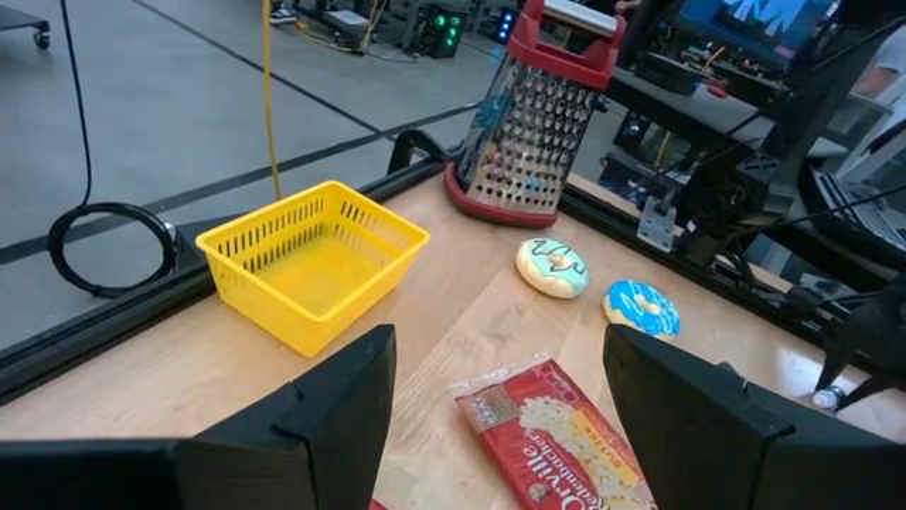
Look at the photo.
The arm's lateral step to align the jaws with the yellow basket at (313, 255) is 5.5 inches left.
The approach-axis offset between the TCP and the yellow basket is 11.5 inches.
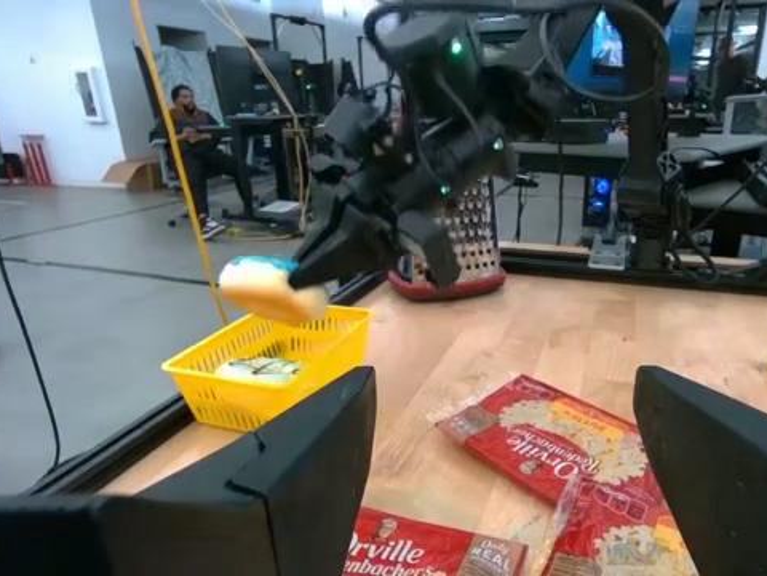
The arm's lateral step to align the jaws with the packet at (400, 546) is 1.6 inches left.
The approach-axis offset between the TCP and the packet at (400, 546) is 4.8 inches.
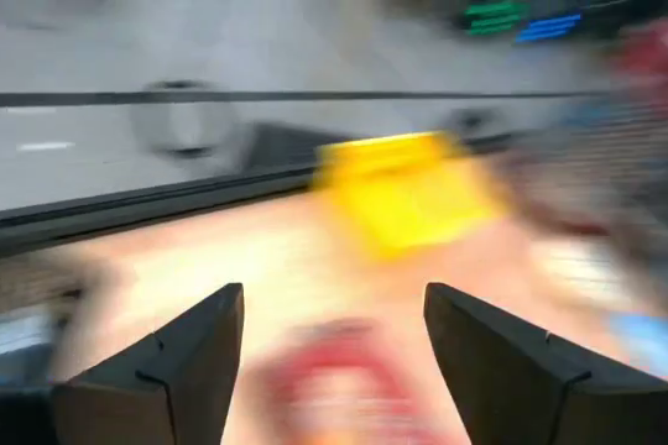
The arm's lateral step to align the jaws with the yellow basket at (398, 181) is 4.0 inches right.
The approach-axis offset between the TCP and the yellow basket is 13.1 inches.
